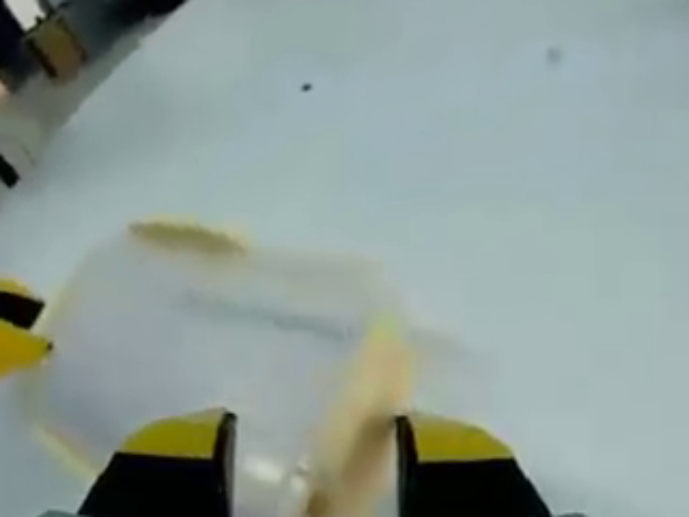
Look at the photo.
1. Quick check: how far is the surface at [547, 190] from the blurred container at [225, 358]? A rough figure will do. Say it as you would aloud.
eight inches
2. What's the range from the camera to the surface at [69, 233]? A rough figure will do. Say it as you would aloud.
fifteen inches
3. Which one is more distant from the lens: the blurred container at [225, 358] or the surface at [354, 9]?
the surface at [354, 9]
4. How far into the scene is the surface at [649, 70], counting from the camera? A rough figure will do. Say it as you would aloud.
ten inches
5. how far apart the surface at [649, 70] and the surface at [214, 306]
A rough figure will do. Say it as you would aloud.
thirteen inches
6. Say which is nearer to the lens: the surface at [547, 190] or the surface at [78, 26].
the surface at [547, 190]
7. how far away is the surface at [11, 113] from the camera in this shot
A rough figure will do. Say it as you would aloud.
one hundred forty-one inches
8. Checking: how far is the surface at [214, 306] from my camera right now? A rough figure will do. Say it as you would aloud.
ten inches
